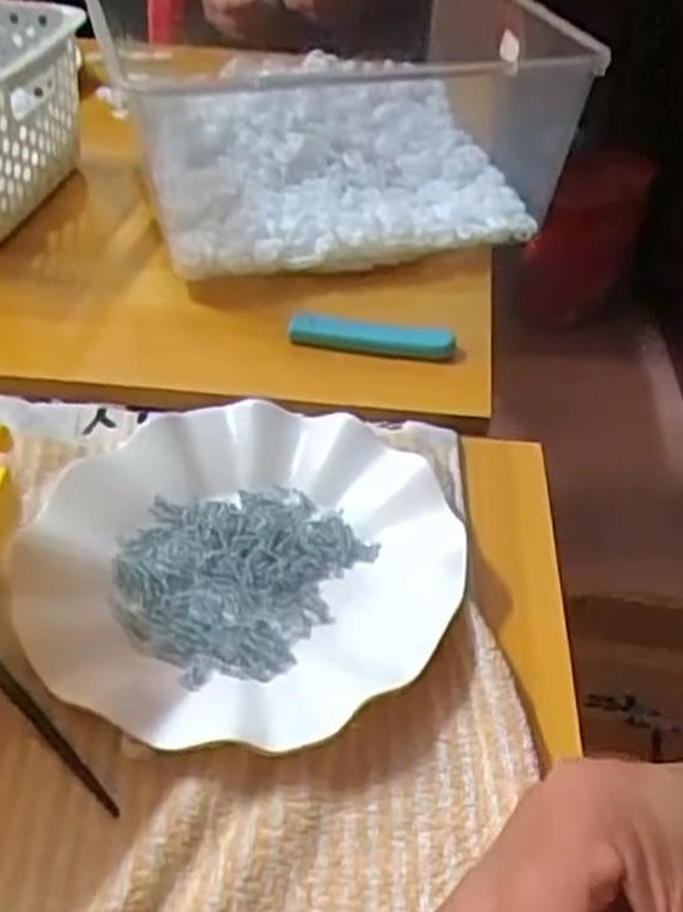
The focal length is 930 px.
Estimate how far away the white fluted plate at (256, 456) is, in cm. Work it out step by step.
Edges: (9, 574), (467, 574)
Actual span ~ 19.7 cm
Span in pixels = 467 - 9 = 458 px
Distance = focal length * actual span / span in pixels = 930 * 19.7 / 458 = 40.0 cm
